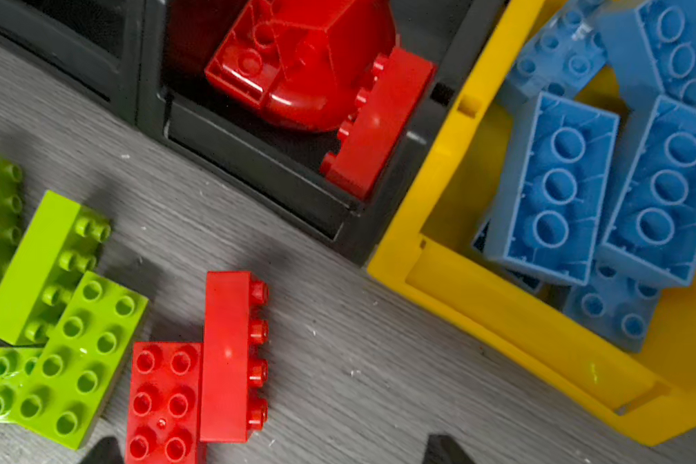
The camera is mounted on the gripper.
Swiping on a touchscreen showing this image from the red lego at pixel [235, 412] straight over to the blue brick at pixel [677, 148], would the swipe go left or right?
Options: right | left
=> right
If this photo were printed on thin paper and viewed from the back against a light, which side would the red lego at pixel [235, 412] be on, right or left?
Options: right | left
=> right
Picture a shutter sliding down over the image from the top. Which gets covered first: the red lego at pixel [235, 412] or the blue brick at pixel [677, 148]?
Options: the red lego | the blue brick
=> the blue brick
